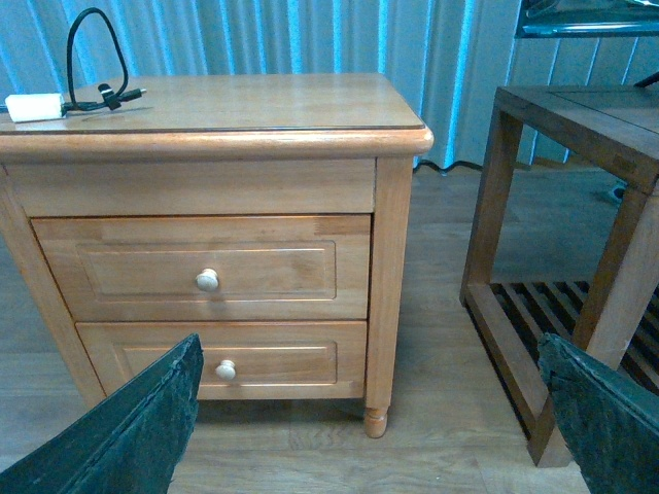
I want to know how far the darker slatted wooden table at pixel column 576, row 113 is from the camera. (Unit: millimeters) Approximately 538mm.
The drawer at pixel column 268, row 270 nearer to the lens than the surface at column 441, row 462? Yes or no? Yes.
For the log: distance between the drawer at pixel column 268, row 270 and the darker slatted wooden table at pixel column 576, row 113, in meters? Straight line: 0.451m.
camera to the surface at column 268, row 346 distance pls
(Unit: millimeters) Approximately 535mm.
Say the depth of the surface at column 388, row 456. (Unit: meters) I'd estimate 0.629m.
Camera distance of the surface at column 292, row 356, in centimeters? 54.4cm from the camera.
